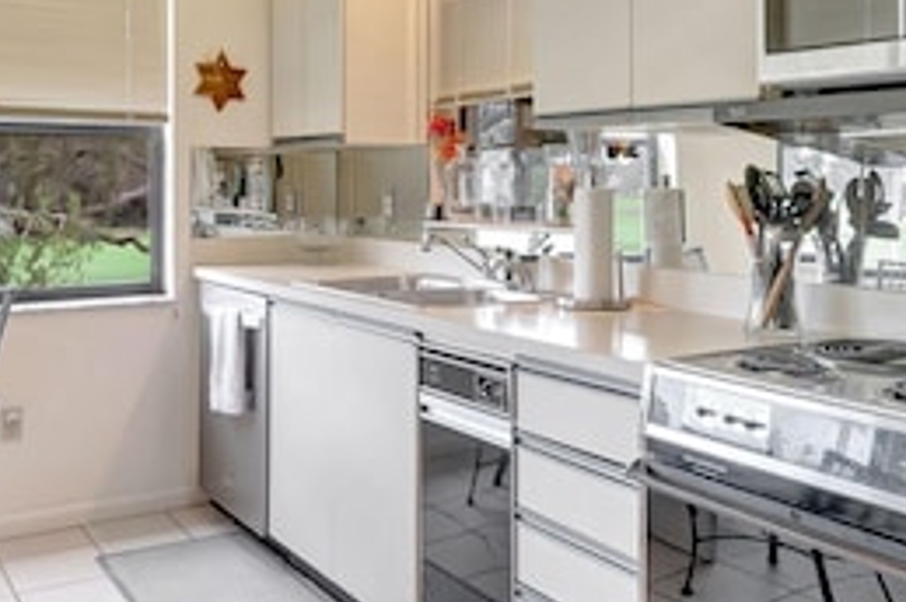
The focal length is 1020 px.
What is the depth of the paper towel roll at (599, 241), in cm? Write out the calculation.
Edge pixels: (597, 187), (596, 310)
Real size ≈ 33.2 cm
Size in pixels = √((597 - 596)² + (310 - 187)²) = 123 px
Distance from the camera = focal length × real size / size in pixels = 1020 × 33.2 / 123 = 275.3 cm
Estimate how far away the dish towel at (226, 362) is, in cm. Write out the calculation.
Edge pixels: (229, 308), (229, 416)
Real size ≈ 38.5 cm
Size in pixels = 416 - 308 = 108 px
Distance from the camera = focal length × real size / size in pixels = 1020 × 38.5 / 108 = 363.6 cm
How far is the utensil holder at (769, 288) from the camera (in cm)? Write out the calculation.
Edge pixels: (776, 250), (776, 330)
Real size ≈ 18.5 cm
Size in pixels = 330 - 250 = 80 px
Distance from the camera = focal length × real size / size in pixels = 1020 × 18.5 / 80 = 235.9 cm
